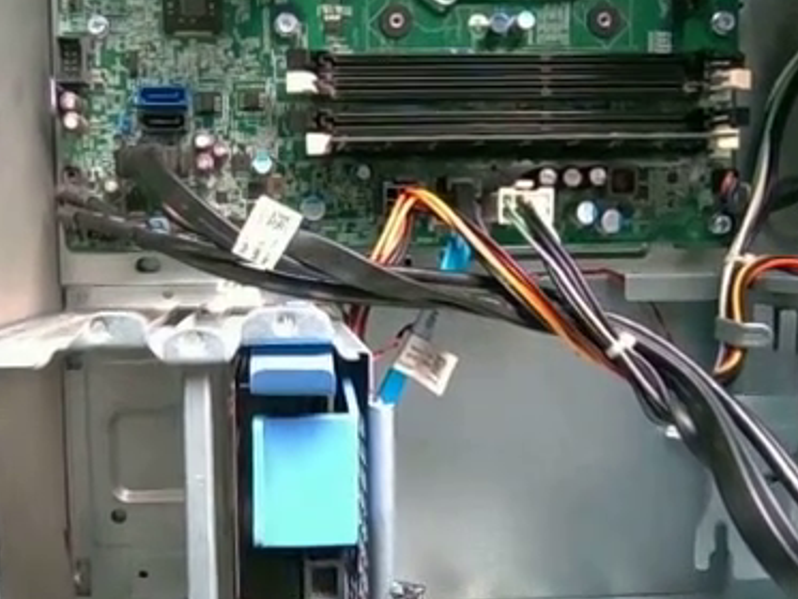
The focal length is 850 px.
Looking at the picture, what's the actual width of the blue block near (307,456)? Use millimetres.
21

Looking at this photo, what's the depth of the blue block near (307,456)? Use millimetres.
167

